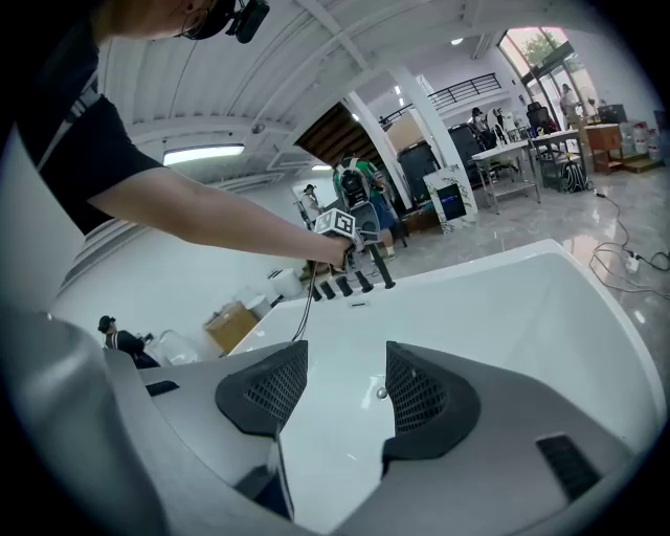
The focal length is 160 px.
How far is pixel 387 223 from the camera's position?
190.4 cm

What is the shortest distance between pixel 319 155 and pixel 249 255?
111.46 inches

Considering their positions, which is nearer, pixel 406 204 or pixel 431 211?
pixel 431 211

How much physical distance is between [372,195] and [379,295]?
59.83 inches

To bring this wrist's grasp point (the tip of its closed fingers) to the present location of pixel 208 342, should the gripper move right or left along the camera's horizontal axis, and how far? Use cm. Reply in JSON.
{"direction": "left", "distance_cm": 216.5}

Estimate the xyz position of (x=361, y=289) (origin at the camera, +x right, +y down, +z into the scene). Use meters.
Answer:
(0.080, 0.096, 0.663)

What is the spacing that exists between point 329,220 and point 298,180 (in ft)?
17.073

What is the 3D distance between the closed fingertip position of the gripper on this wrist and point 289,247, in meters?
0.227

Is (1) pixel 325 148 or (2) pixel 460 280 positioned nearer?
(2) pixel 460 280

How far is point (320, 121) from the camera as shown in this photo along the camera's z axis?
96.97 inches

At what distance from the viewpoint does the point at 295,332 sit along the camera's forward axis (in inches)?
26.23

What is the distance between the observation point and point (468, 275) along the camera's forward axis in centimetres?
40.7

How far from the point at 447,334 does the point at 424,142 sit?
285.1 centimetres

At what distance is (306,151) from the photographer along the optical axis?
323.2 cm

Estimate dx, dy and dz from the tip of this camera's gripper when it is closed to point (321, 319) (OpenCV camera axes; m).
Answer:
(-0.084, 0.175, 0.552)

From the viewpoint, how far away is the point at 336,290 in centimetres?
223.7

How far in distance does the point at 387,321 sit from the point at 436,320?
0.475 feet

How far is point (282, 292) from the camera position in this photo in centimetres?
308.6

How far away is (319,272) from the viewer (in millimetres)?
3265

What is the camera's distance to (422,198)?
2.376 metres

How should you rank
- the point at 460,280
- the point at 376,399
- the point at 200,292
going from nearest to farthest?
the point at 376,399, the point at 460,280, the point at 200,292

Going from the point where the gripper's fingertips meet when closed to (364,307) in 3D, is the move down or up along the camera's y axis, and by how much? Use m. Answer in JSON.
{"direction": "down", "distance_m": 0.100}

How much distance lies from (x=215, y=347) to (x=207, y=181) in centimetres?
308.9

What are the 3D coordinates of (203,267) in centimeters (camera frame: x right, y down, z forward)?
(-239.7, 0.9, 220.7)

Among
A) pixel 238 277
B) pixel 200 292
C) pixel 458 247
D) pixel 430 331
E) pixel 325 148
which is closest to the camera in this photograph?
pixel 430 331

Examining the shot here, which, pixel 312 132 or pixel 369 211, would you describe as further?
pixel 312 132

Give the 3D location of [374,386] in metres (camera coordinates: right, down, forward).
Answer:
(0.075, 0.288, 0.324)
